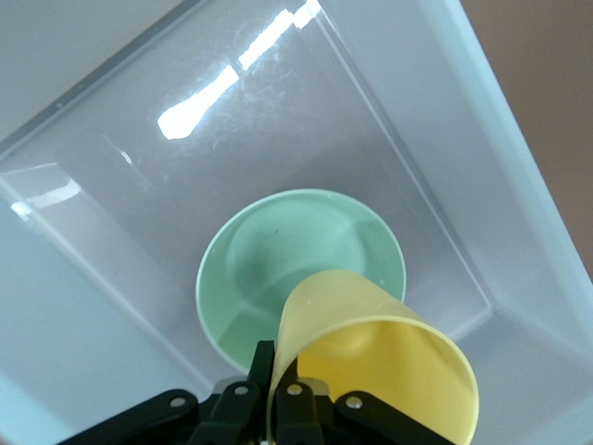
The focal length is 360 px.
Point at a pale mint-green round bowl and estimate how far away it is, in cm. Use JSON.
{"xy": [295, 234], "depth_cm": 24.7}
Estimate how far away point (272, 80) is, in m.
0.22
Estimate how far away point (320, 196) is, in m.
0.24
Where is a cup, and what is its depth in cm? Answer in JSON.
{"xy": [355, 338], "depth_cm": 21.6}
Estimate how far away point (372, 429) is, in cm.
9.7
